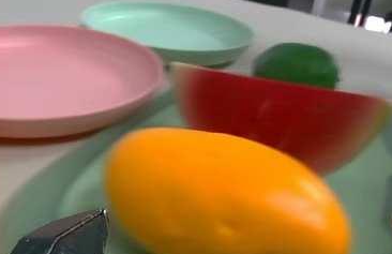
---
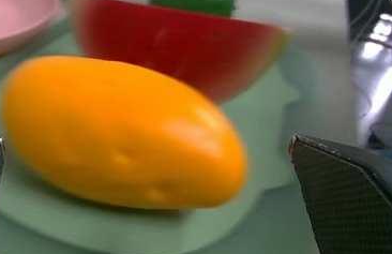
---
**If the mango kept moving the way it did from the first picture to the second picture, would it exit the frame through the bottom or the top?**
the top

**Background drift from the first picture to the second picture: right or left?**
left

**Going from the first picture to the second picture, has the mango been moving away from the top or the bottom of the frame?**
the bottom

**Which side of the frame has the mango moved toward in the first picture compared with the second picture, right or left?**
right

